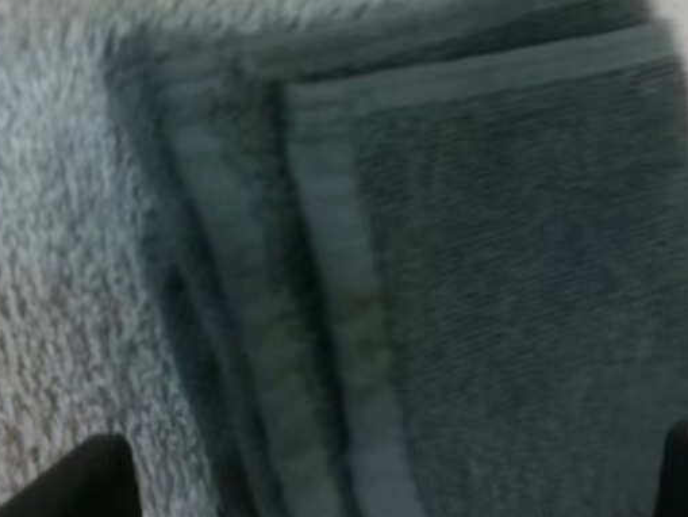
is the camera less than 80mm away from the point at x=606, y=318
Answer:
No
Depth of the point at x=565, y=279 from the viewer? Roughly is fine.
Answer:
153mm
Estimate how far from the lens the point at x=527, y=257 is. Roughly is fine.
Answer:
148mm
